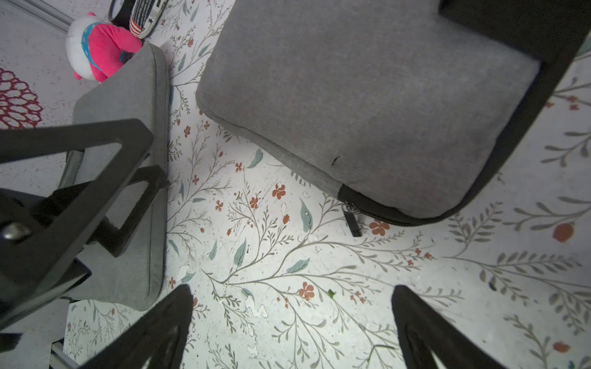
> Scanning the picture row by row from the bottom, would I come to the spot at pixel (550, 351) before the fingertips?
Yes.
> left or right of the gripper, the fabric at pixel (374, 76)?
With respect to the fingers, the fabric at pixel (374, 76) is located on the right.
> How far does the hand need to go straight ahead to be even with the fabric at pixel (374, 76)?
The fingertips would draw even with the fabric at pixel (374, 76) after a forward move of 4.3 in.
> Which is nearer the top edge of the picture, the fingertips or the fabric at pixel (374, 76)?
The fabric at pixel (374, 76) is closer to the top edge than the fingertips.
